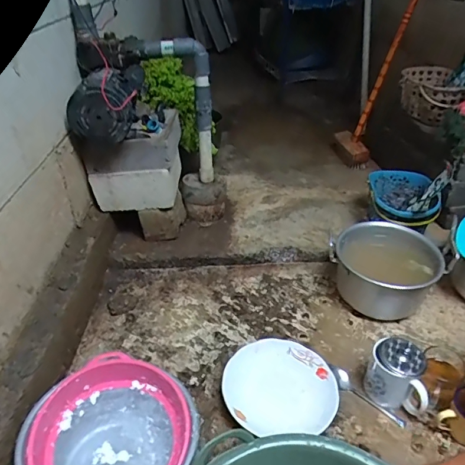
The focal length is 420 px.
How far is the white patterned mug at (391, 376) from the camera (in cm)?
72.2
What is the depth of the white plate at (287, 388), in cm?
73.3
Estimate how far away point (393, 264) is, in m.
0.838
